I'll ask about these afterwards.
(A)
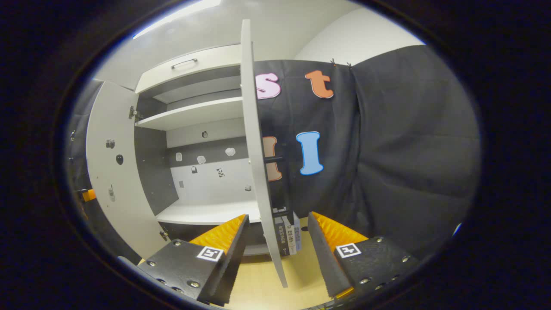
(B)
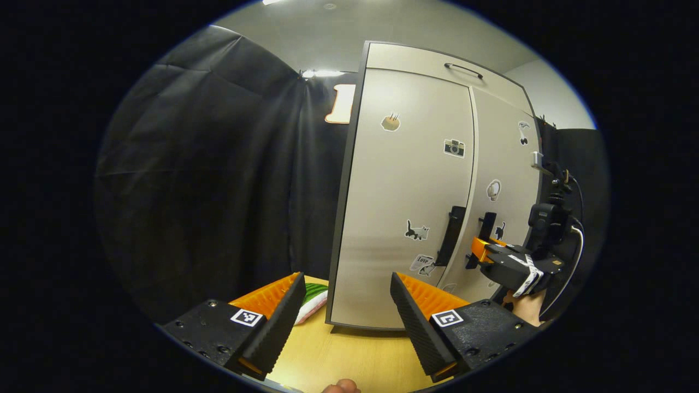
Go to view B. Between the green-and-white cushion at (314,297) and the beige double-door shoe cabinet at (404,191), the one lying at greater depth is the green-and-white cushion.
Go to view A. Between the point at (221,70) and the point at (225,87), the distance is 153 mm.
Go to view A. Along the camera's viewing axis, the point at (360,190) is 898 mm out.
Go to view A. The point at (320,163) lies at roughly 868 mm from the camera.
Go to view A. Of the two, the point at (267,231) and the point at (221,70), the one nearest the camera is the point at (267,231).
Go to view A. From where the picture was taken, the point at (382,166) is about 676 mm away.
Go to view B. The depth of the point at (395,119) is 297 mm.
